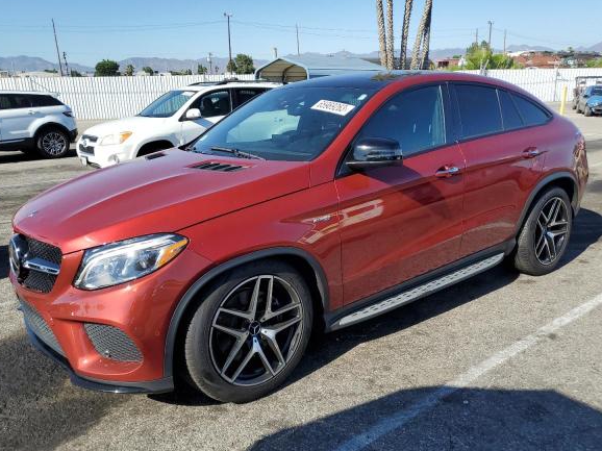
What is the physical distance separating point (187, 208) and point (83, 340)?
80 centimetres

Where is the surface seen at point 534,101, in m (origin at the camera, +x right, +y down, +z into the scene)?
(2.04, -1.08, 4.67)

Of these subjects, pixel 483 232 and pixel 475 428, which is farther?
pixel 483 232

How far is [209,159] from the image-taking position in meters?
3.46

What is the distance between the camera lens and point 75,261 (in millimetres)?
2527

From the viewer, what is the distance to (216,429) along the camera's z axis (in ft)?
8.94

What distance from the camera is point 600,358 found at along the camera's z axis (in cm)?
331

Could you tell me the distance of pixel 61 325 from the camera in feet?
8.47

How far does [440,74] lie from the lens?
4.01 m

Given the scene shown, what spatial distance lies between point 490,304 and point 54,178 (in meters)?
8.95

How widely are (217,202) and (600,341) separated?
2.70 meters

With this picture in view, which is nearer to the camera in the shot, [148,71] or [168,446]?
[168,446]

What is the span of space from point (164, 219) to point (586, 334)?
2921 millimetres

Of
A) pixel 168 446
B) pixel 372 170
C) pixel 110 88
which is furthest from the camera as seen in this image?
pixel 110 88

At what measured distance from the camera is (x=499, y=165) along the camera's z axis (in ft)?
13.2

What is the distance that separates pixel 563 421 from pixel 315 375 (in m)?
1.36

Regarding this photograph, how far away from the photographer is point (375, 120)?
3.40 metres

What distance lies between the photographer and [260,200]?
2830 mm

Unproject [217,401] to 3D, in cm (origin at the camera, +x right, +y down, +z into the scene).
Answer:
(-46, 97, 295)

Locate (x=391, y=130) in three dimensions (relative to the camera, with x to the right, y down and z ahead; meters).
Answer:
(0.59, -0.62, 3.49)

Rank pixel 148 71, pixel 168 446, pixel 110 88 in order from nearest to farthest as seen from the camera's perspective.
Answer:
pixel 168 446 → pixel 110 88 → pixel 148 71

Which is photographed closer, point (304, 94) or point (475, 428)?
point (475, 428)

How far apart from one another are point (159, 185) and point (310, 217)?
0.85 metres
